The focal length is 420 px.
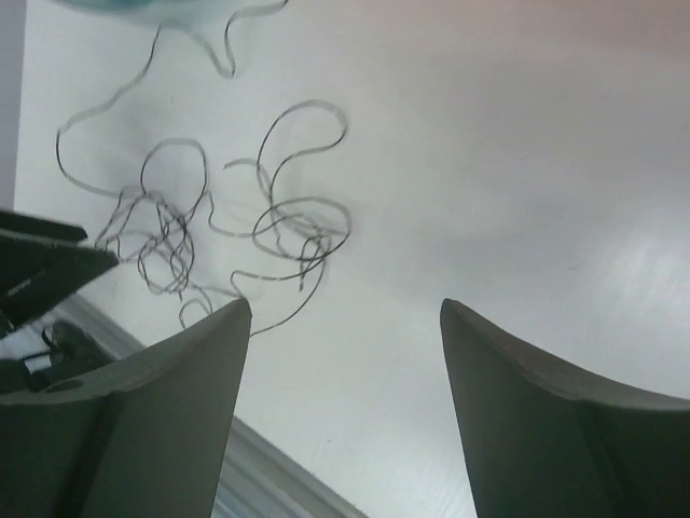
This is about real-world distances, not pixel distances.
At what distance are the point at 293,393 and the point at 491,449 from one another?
304mm

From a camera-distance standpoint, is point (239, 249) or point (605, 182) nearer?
point (605, 182)

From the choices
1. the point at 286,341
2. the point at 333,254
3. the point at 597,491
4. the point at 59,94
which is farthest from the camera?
the point at 59,94

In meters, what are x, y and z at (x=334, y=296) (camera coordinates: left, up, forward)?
(0.008, -0.028, 0.350)

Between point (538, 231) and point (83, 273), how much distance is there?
1.032 feet

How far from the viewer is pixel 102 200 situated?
48.8 centimetres

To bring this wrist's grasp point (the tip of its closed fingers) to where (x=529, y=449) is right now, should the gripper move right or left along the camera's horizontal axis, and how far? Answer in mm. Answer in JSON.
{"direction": "right", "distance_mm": 37}

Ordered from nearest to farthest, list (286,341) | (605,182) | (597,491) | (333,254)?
(597,491) < (605,182) < (333,254) < (286,341)

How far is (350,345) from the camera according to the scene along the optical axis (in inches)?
13.70

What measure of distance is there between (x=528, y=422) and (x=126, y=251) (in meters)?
0.492

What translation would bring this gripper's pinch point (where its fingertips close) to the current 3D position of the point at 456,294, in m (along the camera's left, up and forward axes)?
(-0.082, -0.005, 0.152)

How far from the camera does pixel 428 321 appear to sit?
31.3cm

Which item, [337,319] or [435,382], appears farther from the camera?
[337,319]

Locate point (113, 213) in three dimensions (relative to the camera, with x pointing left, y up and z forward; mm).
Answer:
(266, 57, 480)

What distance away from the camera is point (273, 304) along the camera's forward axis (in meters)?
0.382

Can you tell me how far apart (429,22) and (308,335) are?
0.851 ft

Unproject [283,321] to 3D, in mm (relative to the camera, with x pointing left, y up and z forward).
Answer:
(55, -53, 380)

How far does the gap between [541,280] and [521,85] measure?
125mm

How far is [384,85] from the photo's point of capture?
0.308 m

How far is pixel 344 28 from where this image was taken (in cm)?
31.7

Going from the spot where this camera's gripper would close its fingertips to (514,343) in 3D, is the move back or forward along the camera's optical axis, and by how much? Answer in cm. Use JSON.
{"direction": "back", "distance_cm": 4.9}

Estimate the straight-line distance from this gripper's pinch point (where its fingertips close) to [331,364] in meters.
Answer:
0.221

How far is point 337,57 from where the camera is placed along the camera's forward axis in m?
0.323

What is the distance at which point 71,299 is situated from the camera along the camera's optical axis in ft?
1.803

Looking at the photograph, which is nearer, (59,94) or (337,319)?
(337,319)

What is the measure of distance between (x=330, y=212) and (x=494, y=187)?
0.129 metres

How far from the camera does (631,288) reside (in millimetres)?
249
